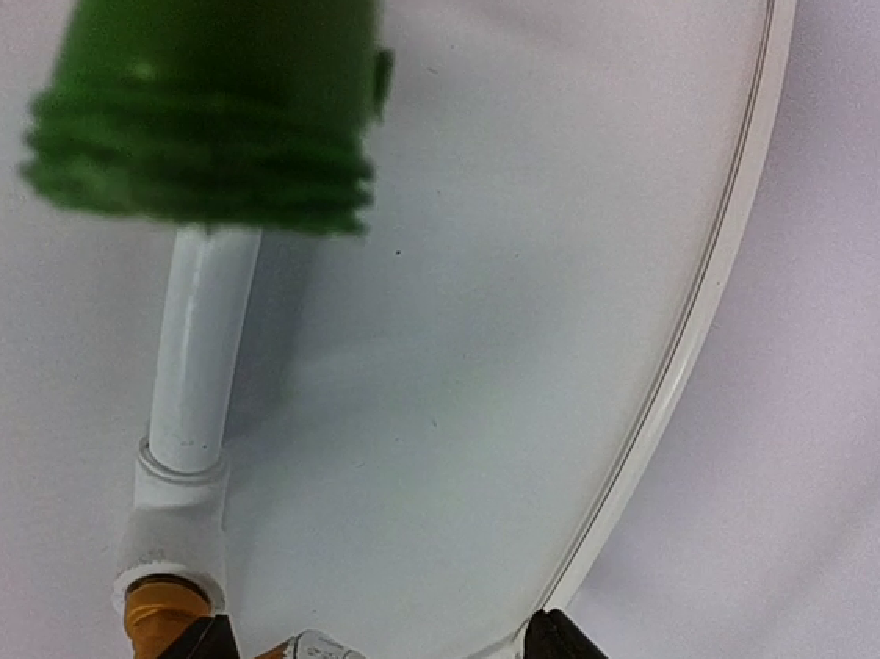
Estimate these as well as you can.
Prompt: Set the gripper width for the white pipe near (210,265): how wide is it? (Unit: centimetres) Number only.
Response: 2.4

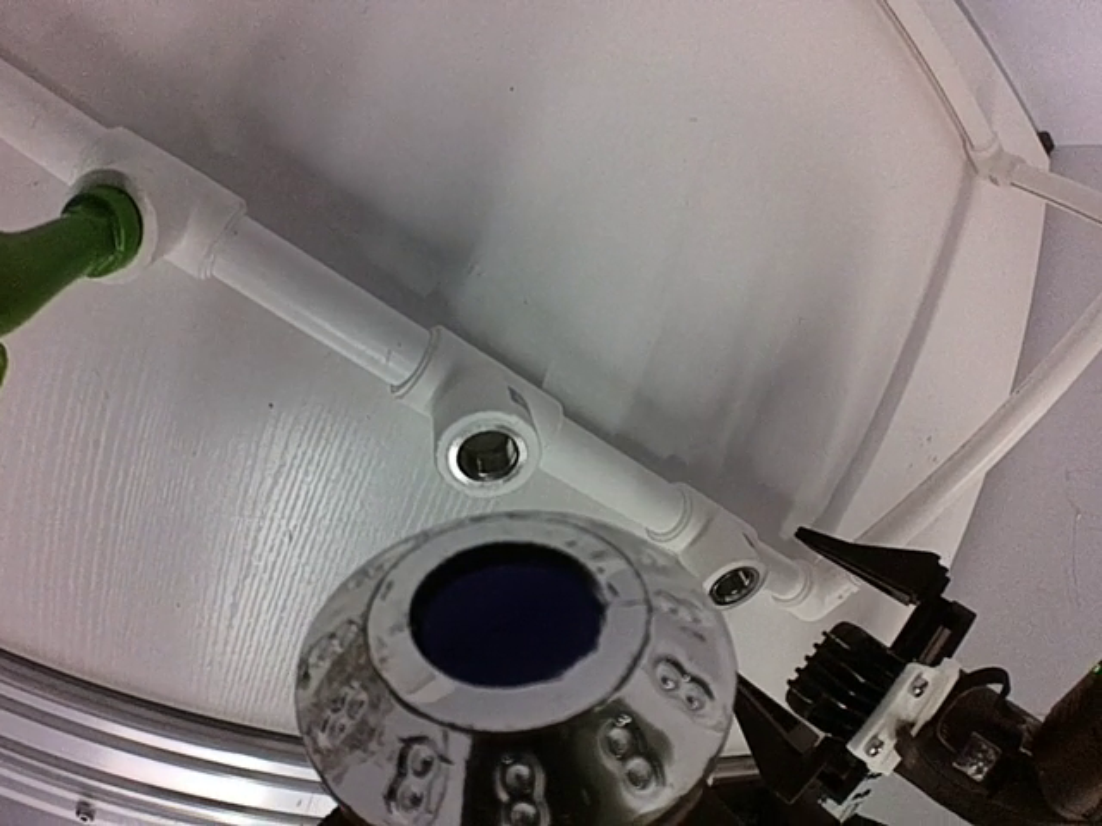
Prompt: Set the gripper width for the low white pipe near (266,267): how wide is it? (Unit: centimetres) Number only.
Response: 2.4

